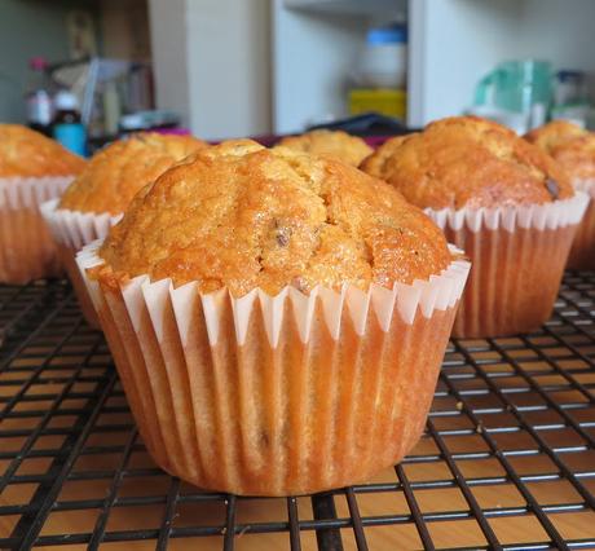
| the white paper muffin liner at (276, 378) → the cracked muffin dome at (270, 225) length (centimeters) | 2.8 |
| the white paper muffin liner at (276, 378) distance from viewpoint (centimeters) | 18.5 |
